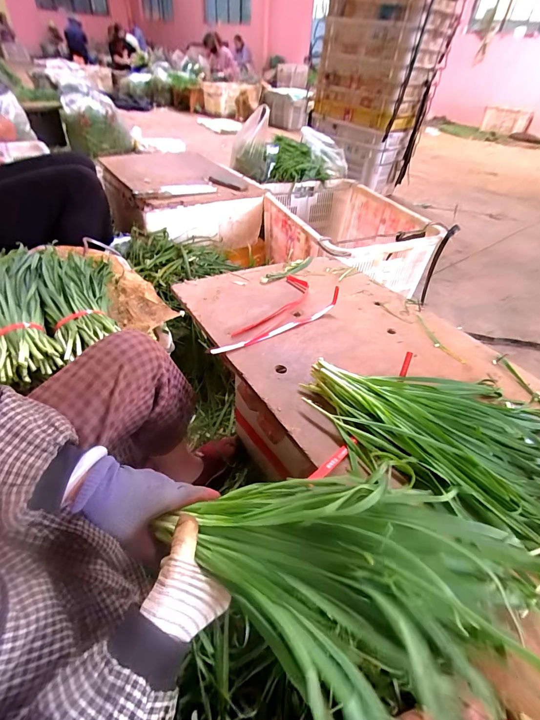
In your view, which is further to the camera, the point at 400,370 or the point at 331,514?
the point at 400,370

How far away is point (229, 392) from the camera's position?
1.05 m

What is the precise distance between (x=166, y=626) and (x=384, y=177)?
9.467ft

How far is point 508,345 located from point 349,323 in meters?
0.94

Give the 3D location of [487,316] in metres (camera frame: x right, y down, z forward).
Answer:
(0.957, -0.193, 1.501)

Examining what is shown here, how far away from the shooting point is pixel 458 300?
5.405 feet

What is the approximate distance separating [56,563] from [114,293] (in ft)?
1.85

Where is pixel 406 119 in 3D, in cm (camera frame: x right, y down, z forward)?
(85.9, -151.1, 214.3)

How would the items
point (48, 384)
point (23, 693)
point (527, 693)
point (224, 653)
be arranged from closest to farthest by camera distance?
point (23, 693) < point (527, 693) < point (48, 384) < point (224, 653)

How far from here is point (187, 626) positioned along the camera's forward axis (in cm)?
31.0

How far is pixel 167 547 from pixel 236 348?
36.9 centimetres

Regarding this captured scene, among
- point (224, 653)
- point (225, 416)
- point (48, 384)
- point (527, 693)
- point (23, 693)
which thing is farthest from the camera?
point (225, 416)

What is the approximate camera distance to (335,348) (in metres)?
0.69

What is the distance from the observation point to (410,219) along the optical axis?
1.39 meters

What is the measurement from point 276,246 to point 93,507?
4.521ft

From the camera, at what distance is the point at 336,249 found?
3.510 feet

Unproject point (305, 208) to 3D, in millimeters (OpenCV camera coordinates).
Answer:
(185, -777, 1750)

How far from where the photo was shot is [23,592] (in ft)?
1.03

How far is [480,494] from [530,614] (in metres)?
0.13

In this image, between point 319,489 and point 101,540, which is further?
point 101,540

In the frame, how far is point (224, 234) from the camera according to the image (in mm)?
1462

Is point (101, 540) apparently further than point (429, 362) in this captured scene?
No

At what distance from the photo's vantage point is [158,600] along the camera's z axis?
307 mm
